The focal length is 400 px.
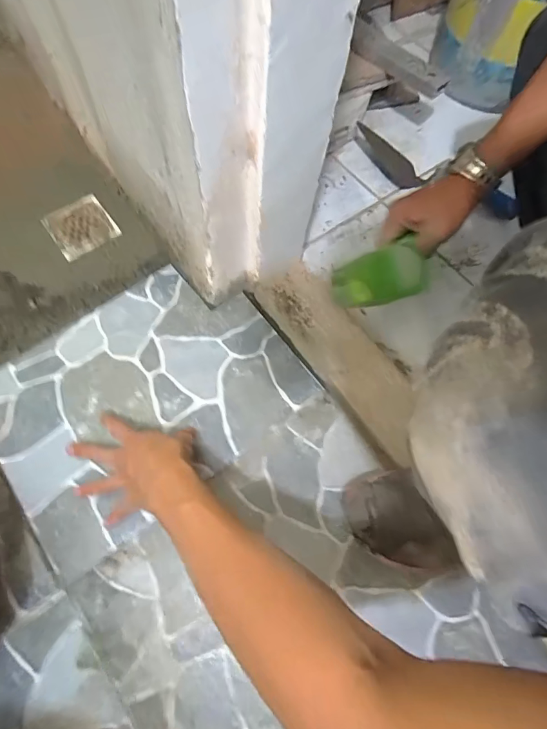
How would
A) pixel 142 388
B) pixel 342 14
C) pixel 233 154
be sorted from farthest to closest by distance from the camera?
pixel 142 388 > pixel 233 154 > pixel 342 14

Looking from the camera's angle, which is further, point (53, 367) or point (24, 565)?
point (53, 367)

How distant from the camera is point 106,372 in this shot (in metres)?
0.553

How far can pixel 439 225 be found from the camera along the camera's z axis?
44.7 centimetres

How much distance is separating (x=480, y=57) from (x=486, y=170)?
530 millimetres

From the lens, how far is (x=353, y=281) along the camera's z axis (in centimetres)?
46.7

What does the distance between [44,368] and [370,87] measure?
2.433ft

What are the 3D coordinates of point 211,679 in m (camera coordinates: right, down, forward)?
(-0.070, 0.345, 0.441)

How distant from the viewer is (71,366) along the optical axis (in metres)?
0.553

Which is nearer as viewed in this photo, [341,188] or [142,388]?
[142,388]

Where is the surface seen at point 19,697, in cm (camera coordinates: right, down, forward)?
(-27.6, 35.9, 42.4)

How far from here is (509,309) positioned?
132 millimetres

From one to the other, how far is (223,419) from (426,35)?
100.9cm

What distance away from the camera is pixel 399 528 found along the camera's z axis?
17.02 inches

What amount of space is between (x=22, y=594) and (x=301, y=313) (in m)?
0.495

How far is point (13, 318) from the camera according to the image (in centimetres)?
58.5

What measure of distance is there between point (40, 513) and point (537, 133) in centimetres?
69.9

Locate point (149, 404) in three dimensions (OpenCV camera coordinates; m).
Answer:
(-0.171, 0.055, 0.538)

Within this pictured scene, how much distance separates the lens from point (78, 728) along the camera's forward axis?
16.41 inches

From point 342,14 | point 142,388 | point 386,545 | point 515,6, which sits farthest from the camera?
point 515,6

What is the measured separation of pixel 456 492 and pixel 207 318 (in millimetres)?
483

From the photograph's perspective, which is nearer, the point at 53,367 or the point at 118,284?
the point at 53,367

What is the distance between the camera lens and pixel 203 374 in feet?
1.835
